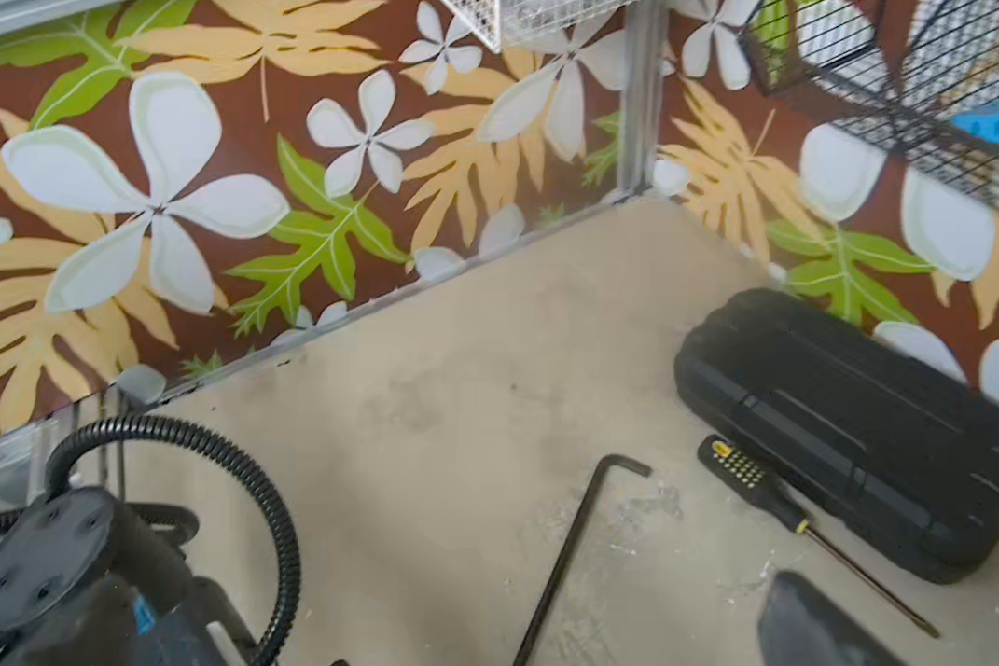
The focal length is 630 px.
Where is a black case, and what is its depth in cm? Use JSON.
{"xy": [873, 431], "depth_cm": 49.2}
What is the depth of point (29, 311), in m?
0.64
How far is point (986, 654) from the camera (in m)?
0.43
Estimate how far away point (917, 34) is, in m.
0.48
